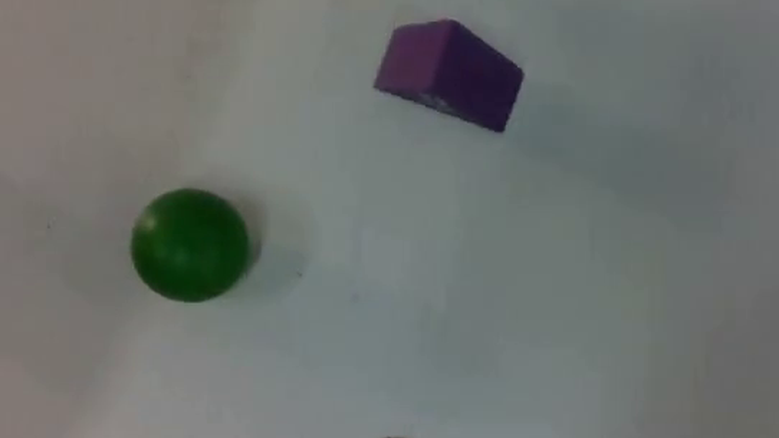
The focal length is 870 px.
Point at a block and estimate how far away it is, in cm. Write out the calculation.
Pixel: (439, 66)
Endpoints: (389, 45), (518, 91)
Apparent size = sqrt((518 - 389)^2 + (91 - 45)^2) = 137 px
Actual size ≈ 5.8 cm
Depth = focal length * actual size / apparent size = 870 * 5.8 / 137 = 36.8 cm
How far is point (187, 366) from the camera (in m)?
0.36
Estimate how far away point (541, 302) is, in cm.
35.7
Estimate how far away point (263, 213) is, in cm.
37.0
